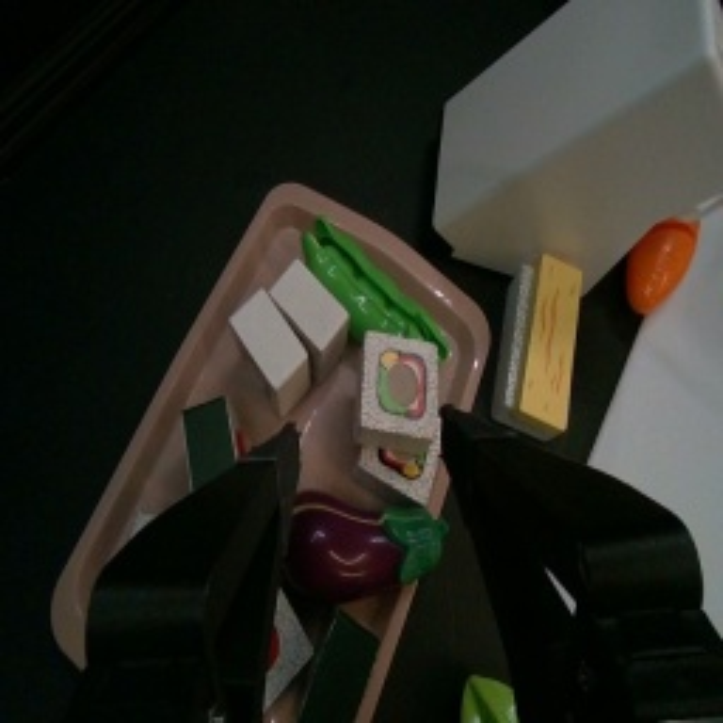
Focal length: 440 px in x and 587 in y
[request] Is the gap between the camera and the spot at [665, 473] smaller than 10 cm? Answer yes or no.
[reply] no
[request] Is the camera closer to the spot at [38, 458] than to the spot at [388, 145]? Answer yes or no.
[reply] yes
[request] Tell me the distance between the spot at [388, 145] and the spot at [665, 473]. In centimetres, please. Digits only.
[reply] 26.2
